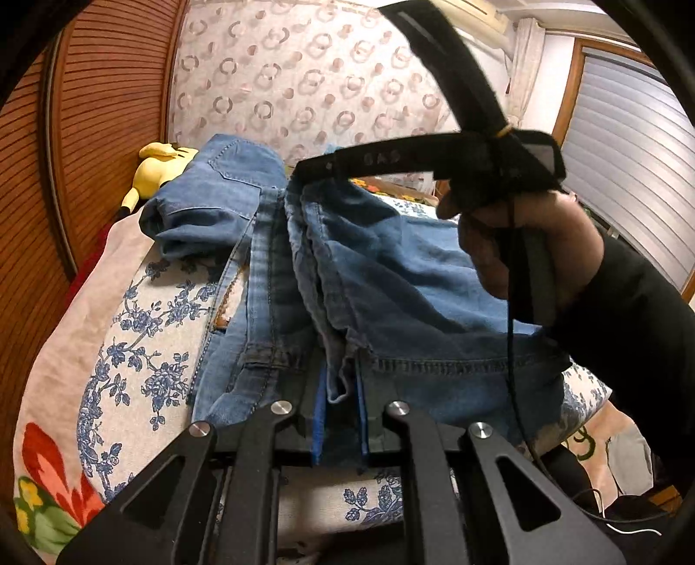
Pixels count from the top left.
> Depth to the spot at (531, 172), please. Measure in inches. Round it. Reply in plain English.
The spot at (531, 172) lies at roughly 4 in from the camera.
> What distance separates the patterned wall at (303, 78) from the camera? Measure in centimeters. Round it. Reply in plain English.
The z-distance from the camera to the patterned wall at (303, 78) is 148 cm.
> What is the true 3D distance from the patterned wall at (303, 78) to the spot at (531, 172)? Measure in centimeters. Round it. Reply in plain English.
The patterned wall at (303, 78) and the spot at (531, 172) sit about 206 cm from each other.
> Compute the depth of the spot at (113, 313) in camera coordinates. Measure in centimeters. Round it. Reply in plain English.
In camera coordinates, the spot at (113, 313) has a depth of 41 cm.
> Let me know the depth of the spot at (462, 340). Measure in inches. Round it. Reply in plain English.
From the viewpoint of this photo, the spot at (462, 340) is 6 in away.
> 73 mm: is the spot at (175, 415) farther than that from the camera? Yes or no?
Yes
